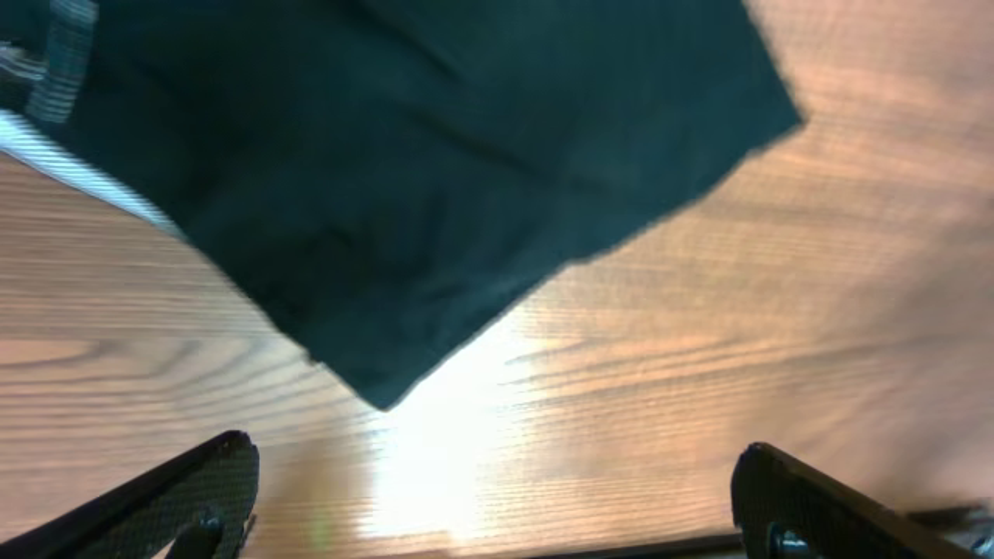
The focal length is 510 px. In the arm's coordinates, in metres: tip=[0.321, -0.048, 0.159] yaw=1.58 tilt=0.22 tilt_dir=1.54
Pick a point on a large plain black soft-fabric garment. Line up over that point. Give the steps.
Large plain black soft-fabric garment: at (398, 152)
Where the gripper would land: (423, 197)
Gap right in the image ≈ -0.010 m
Gap up in the image ≈ 0.022 m
Image right, in the arm's axes = (cos(yaw), sin(yaw)) = (cos(1.58), sin(1.58)) = (-0.009, 1.000)
Image up, in the arm's axes = (-sin(yaw), cos(yaw)) = (-1.000, -0.009)
Move = gap right × image right + gap up × image up = -0.010 × (-0.009, 1.000) + 0.022 × (-1.000, -0.009) = (-0.022, -0.010) m
Goal = tip + move = (0.321, -0.048) + (-0.022, -0.010) = (0.299, -0.058) m
Distance to move = √((-0.022)² + (-0.010)²) = 0.024 m
Already lined up (within 0.02 m)? 0.024 ≥ 0.02, so no
